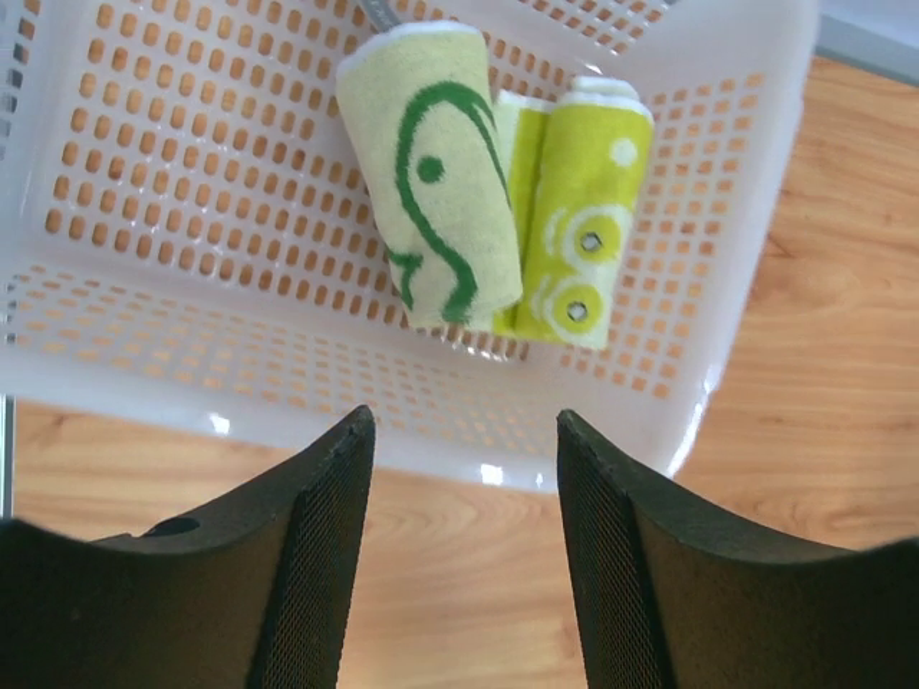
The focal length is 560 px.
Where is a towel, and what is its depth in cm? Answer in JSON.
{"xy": [412, 94], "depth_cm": 23.1}
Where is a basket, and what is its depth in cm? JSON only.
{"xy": [196, 276], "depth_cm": 27.8}
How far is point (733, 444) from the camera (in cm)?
41.0
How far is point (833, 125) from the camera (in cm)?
39.7
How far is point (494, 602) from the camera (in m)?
0.365
